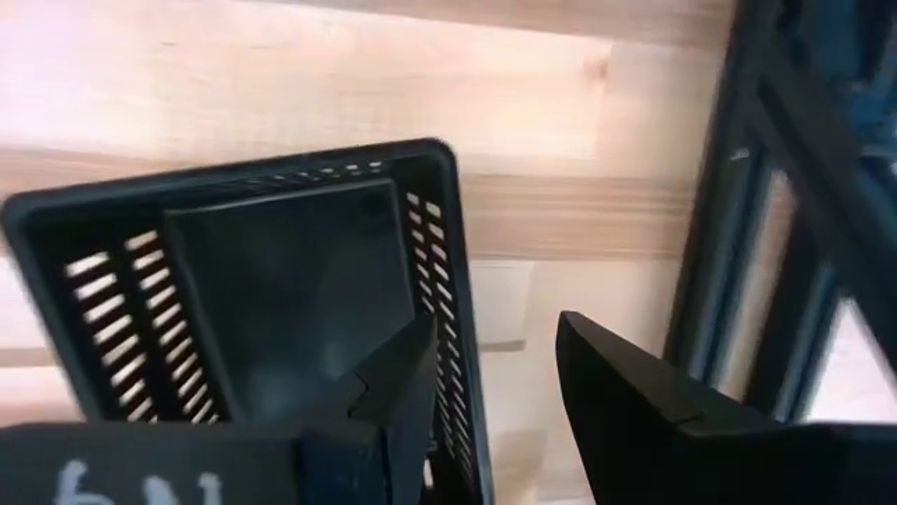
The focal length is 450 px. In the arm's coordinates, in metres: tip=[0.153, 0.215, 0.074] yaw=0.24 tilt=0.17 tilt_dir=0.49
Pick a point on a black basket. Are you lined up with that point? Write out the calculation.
Black basket: at (150, 251)
Spot straight below the gripper: (474, 288)
Error right in the picture ≈ -0.105 m
Error up in the picture ≈ 0.005 m
Picture right, in the arm's axes = (cos(yaw), sin(yaw)) = (cos(0.24), sin(0.24)) = (0.971, 0.238)
Picture up, in the arm's axes = (-sin(yaw), cos(yaw)) = (-0.238, 0.971)
Move = error right * picture right + error up * picture up = -0.105 * (0.971, 0.238) + 0.005 * (-0.238, 0.971) = (-0.103, -0.020) m
New position = tip + move = (0.153, 0.215) + (-0.103, -0.020) = (0.050, 0.195) m
Length of the move = sqrt((-0.103)^2 + (-0.020)^2) = 0.105 m
Lined up (within 0.02 m)? 0.105 >= 0.02, so no
